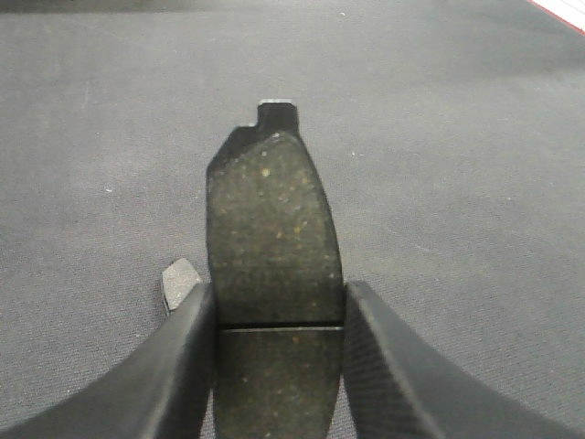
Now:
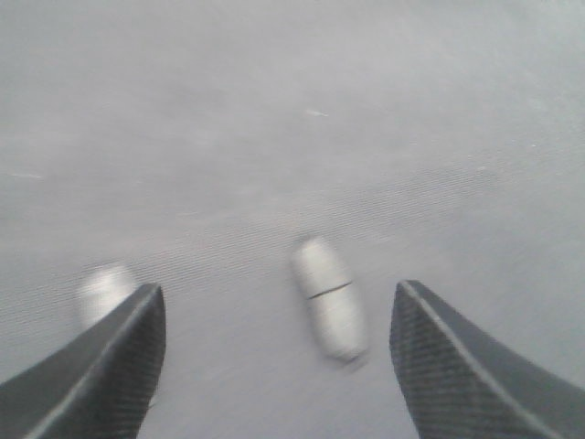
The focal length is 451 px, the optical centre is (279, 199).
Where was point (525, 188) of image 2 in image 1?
[551, 216]
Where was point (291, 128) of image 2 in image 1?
[329, 161]
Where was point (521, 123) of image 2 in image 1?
[539, 165]
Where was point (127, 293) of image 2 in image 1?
[186, 280]
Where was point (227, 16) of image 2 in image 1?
[269, 79]
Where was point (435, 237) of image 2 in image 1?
[473, 252]
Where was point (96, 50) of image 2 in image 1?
[157, 99]
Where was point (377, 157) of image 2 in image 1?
[410, 186]
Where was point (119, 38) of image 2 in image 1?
[177, 92]
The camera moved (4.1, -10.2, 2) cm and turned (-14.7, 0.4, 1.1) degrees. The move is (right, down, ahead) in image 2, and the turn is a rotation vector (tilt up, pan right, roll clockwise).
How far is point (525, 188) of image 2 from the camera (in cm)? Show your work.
In image 1: (551, 216)
Lens distortion: small
Corrected for the turn = (551, 216) rotated by (14.7, -0.4, -1.1) degrees = (553, 93)
Parallax in y = 93 - 188 = -95 px
Pixels from centre = 93 - 199 = -106 px
Depth = (focal length × move down - pixels from centre × move ahead) / parallax = (451 × (-10.2) - (-106) × 2) / (-95) = (-4600.2 - (-212)) / (-95) = -4388.2 / (-95) = 46.2 cm
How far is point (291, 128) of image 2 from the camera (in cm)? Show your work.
In image 1: (329, 161)
Lens distortion: small
Corrected for the turn = (329, 161) rotated by (14.7, -0.4, -1.1) degrees = (327, 38)
Parallax in y = 38 - 128 = -90 px
Pixels from centre = 38 - 199 = -161 px
Depth = (focal length × move down - pixels from centre × move ahead) / parallax = (451 × (-10.2) - (-161) × 2) / (-90) = (-4600.2 - (-322)) / (-90) = -4278.2 / (-90) = 47.5 cm
